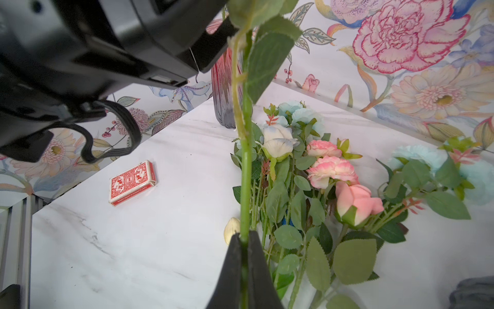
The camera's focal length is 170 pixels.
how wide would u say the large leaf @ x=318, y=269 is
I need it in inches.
1.2 inches
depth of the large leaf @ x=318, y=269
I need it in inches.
8.9 inches
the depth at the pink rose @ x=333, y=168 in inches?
10.5 inches
